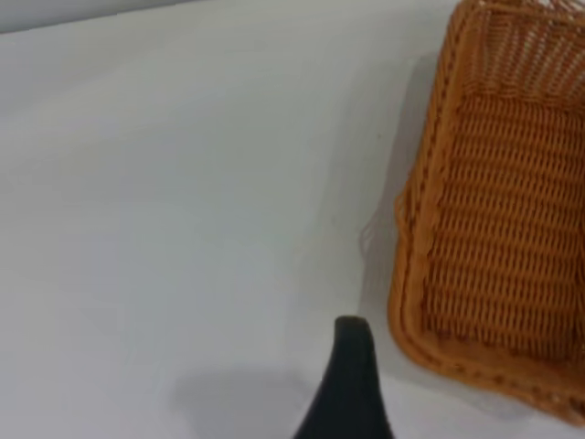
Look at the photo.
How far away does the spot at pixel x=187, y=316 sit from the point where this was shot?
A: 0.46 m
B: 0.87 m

A

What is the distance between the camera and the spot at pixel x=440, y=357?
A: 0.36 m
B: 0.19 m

A

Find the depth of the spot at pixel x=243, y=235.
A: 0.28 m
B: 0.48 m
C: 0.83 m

B

